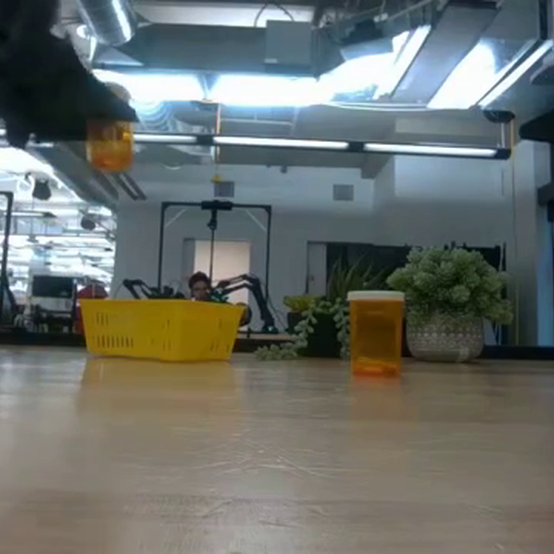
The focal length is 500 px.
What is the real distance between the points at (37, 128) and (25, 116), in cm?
1.5
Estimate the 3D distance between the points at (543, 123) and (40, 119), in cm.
44.2
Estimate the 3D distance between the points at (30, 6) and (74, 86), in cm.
7.3
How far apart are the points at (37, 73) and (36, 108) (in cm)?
12.1
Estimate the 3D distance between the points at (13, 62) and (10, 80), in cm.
2.7
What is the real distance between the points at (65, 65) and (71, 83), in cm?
1.4
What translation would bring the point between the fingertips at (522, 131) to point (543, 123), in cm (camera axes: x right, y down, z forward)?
1.0, -0.2, -1.6
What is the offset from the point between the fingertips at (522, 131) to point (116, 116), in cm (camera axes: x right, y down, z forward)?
-35.7, -0.4, -3.0
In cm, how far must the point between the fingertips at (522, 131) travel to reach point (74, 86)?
38.8
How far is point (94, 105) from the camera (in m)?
0.41
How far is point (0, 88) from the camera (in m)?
0.39
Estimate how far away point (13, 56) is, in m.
0.33
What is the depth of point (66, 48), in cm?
38.6
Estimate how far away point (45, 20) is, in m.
0.34
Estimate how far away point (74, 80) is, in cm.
40.2
